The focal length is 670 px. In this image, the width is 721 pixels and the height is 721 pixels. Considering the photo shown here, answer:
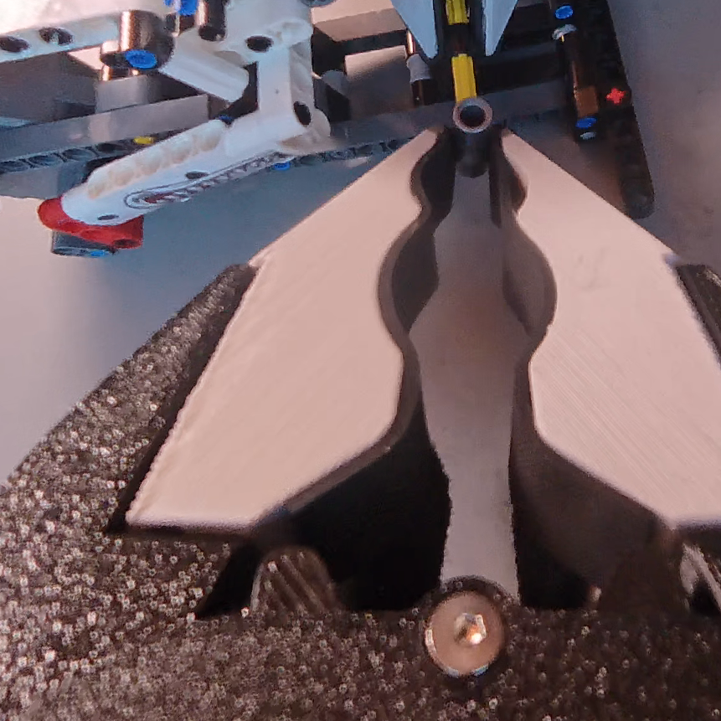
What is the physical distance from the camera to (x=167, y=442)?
8.0 cm

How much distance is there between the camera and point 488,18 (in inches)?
5.53

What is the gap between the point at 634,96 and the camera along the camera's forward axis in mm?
153

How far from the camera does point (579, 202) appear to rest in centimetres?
10.3

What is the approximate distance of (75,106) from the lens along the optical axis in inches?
6.28

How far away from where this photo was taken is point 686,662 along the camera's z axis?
5.3cm
